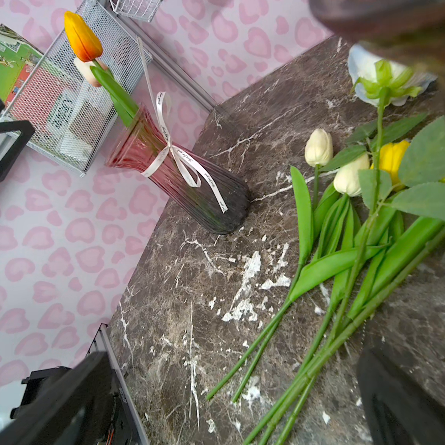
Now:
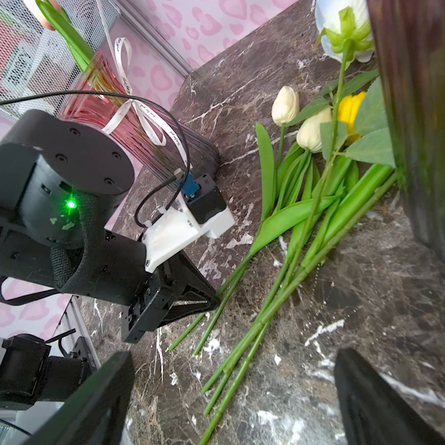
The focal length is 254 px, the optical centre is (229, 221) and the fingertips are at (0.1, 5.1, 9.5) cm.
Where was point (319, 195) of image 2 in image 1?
[364, 244]
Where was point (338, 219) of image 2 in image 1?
[385, 270]
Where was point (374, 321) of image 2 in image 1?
[434, 385]
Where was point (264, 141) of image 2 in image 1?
[299, 182]
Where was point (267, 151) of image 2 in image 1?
[303, 193]
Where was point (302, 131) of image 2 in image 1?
[340, 176]
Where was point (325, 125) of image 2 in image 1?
[364, 172]
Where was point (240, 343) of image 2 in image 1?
[284, 395]
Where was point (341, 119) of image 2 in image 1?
[383, 167]
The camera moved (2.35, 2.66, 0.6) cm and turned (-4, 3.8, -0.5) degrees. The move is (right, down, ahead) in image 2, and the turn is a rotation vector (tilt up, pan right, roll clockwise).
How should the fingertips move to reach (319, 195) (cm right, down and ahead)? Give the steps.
Match in image 1: (364, 244)
Lens distortion: small, but non-square pixels can throw off triangulation
Depth ≈ 23.8 cm
Right of the camera ≈ 8.5 cm
Down from the camera ≈ -2.2 cm
Offset = (right, down, depth) - fingertips = (8.5, -2.2, 23.8) - (0.1, 5.1, 9.5) = (8.4, -7.3, 14.3) cm
Between the fingers? no
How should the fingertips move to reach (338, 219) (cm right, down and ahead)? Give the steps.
Match in image 1: (385, 270)
Lens distortion: small, but non-square pixels can throw off triangulation
Depth ≈ 22.3 cm
Right of the camera = (x - centre x) * depth / focal length = (338 - 229) * 22.3 / 254 = 9.6 cm
Down from the camera = (y - centre y) * depth / focal length = (219 - 221) * 22.3 / 254 = -0.2 cm
Offset = (right, down, depth) - fingertips = (9.6, -0.2, 22.3) - (0.1, 5.1, 9.5) = (9.5, -5.3, 12.8) cm
Between the fingers? no
